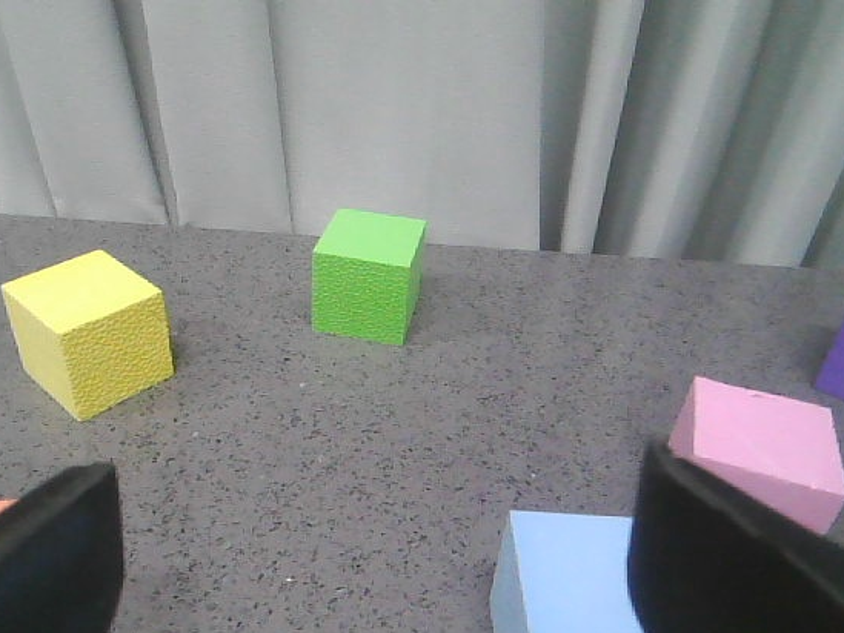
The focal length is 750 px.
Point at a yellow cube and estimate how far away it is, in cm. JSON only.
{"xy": [88, 318], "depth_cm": 38.8}
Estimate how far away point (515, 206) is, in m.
0.574
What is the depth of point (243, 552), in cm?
35.0
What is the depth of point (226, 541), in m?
0.354
